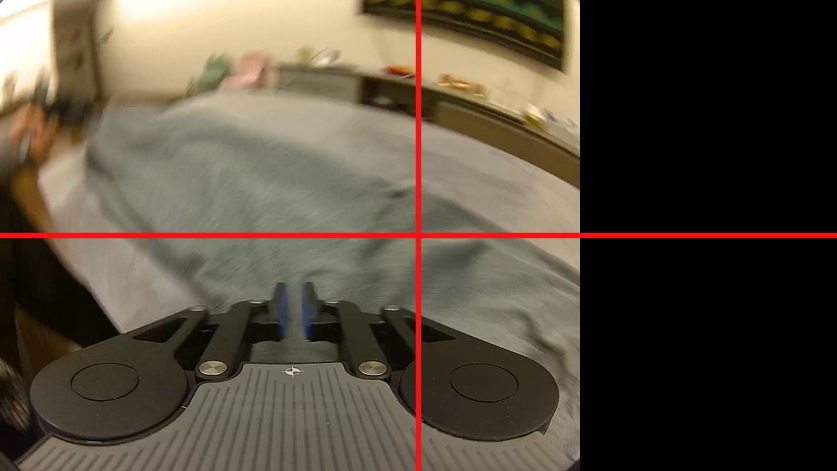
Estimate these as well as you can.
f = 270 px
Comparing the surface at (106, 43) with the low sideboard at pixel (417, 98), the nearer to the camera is the low sideboard at pixel (417, 98).
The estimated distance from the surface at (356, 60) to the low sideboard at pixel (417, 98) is 0.54 meters.
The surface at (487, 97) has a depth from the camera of 1.21 meters.
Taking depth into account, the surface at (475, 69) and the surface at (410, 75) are 0.46 meters apart.
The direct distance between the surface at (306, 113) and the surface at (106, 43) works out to 4.85 meters.
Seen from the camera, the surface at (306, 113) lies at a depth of 0.51 meters.
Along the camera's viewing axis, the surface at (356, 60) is 1.60 meters out.
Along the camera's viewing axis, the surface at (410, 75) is 1.37 meters out.
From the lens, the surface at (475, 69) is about 1.18 meters away.
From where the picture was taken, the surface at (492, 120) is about 1.08 meters away.
